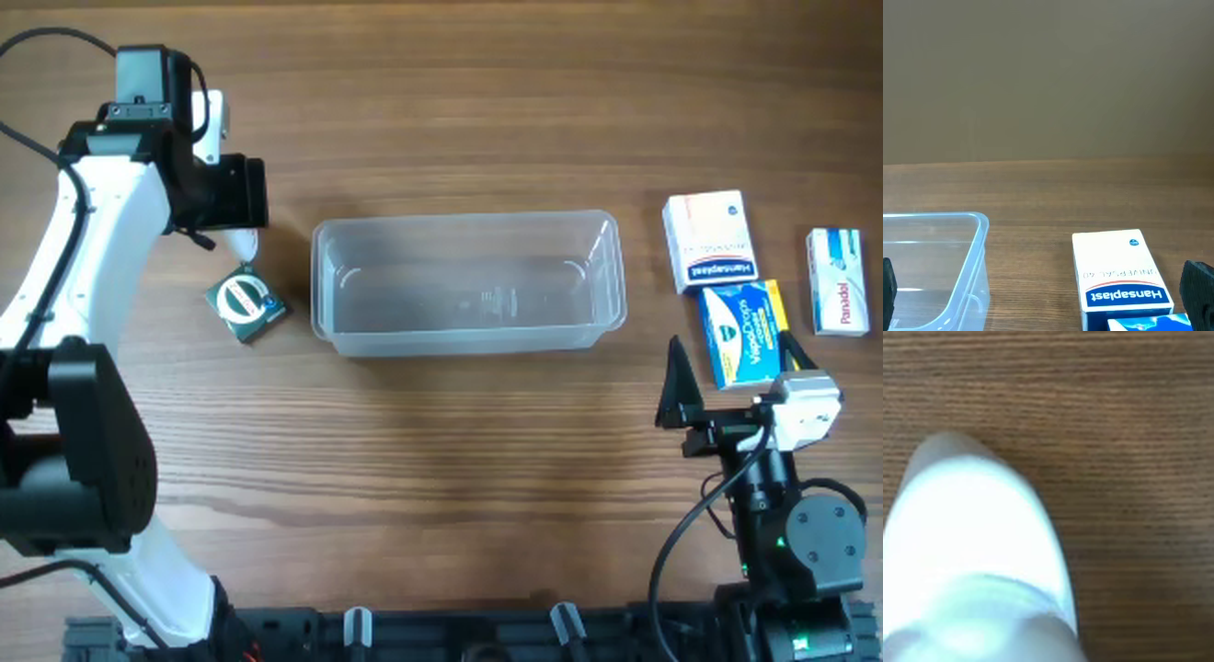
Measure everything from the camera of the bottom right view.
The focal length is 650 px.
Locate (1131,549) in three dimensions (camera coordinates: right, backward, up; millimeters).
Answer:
(24, -199, -16)

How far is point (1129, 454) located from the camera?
0.636 feet

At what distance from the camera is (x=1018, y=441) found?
0.188m

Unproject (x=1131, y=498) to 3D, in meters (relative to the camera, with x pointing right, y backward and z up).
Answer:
(0.024, -0.196, 0.000)

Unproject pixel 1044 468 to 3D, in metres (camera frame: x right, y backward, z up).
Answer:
(-0.002, -0.191, 0.008)

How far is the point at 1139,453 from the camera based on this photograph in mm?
194

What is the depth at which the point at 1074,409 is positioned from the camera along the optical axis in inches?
7.45

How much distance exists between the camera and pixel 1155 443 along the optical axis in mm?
195

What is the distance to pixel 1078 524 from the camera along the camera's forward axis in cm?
19.5

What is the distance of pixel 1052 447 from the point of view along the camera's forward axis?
0.623 ft

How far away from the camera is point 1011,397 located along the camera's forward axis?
0.186 meters

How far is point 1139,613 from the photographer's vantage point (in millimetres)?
202
